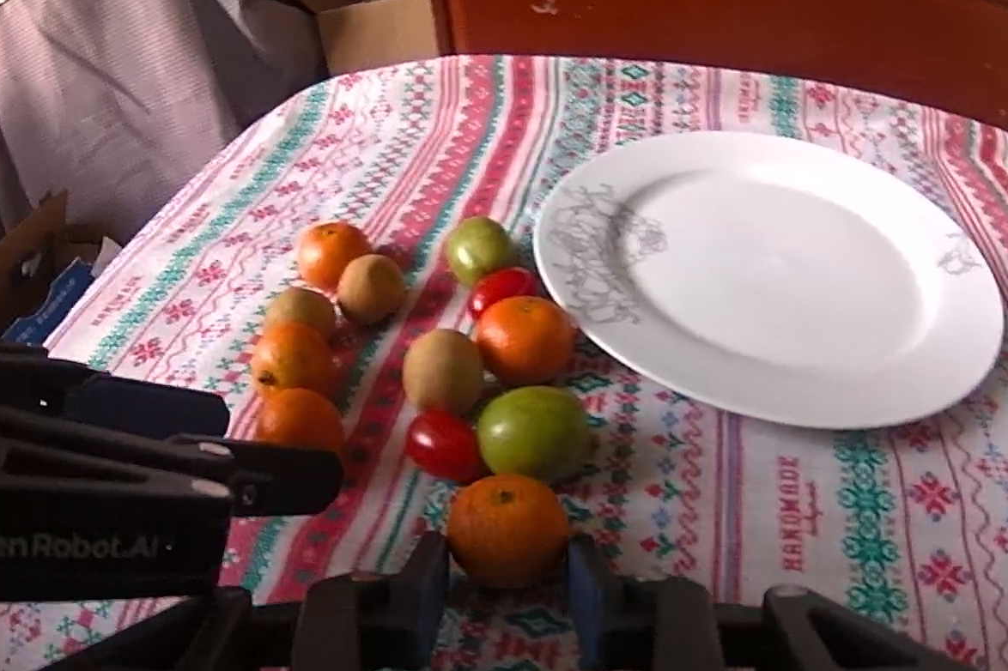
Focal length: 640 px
Input: As the image shows it, is the white plate at (778, 279) left or right of the kiwi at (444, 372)?
Output: Right
Input: Does the kiwi measure narrower than 5.9 cm?
Output: Yes
